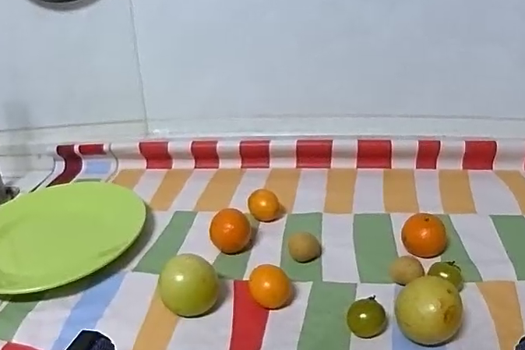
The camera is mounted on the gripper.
Keeping the camera still, which direction would the empty green plate at pixel (53, 236) have to move to be centred left-to-right in the image? Answer left or right.
right
Given a maximum jaw aperture of 0.9 inches, is the big yellow-green fruit at pixel (189, 284) narrow enough to be grasped between the jaws? Yes or no?
No
Looking at this image, is the big yellow-green fruit at pixel (189, 284) placed to the right or the left of the empty green plate at pixel (53, 236)?
right
